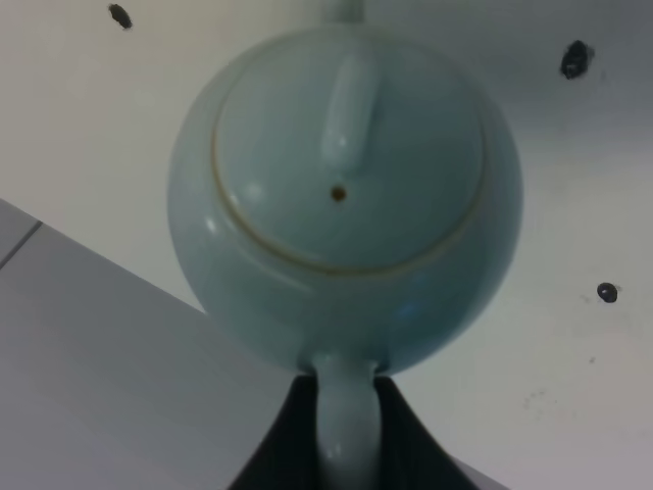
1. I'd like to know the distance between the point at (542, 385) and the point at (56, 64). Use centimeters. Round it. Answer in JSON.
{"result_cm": 30}
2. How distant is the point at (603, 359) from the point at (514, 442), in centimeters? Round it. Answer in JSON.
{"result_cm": 11}
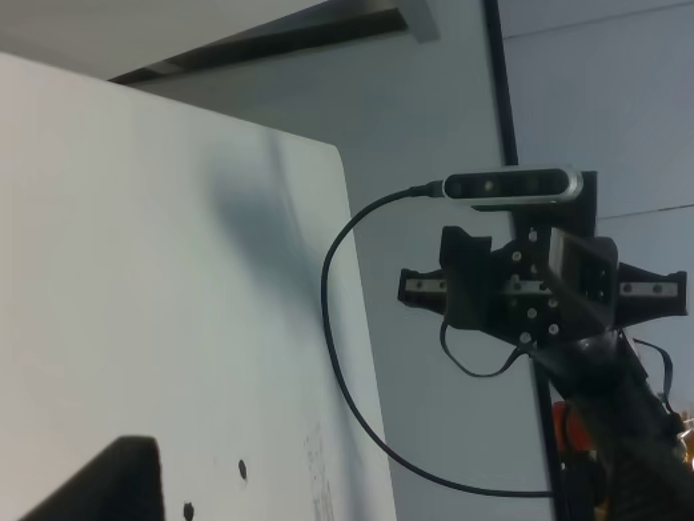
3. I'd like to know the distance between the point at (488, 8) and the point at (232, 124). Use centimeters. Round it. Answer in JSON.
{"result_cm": 79}
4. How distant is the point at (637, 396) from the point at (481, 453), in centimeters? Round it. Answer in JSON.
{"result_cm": 80}
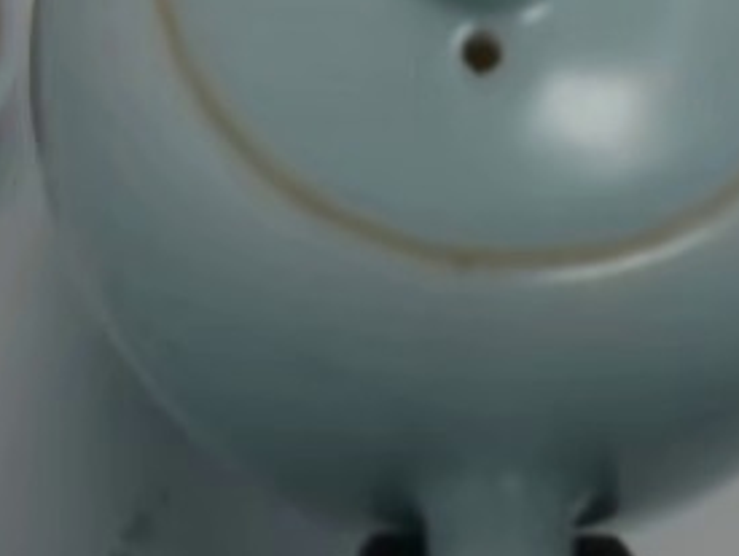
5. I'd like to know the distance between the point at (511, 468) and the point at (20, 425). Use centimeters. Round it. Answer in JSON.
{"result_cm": 14}
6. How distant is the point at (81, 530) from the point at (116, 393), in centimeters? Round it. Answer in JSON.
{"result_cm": 2}
